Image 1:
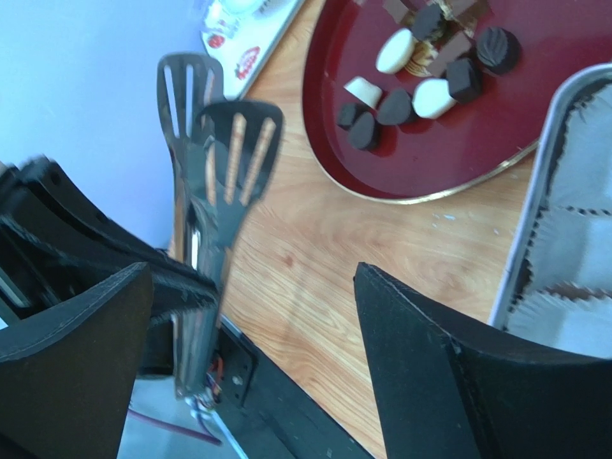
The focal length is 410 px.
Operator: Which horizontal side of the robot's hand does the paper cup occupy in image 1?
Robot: right
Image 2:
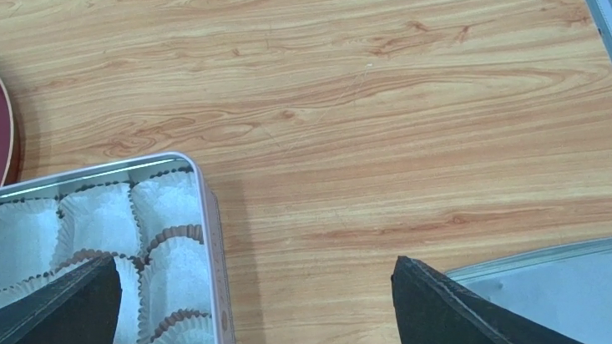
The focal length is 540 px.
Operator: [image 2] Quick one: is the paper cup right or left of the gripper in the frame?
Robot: left
